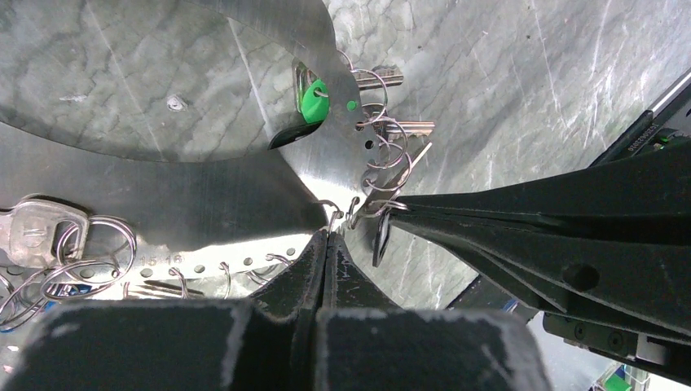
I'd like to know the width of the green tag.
About 11 mm
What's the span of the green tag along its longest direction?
About 16 mm
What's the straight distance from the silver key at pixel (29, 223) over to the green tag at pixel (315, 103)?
About 106 mm
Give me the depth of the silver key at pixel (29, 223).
About 113 mm
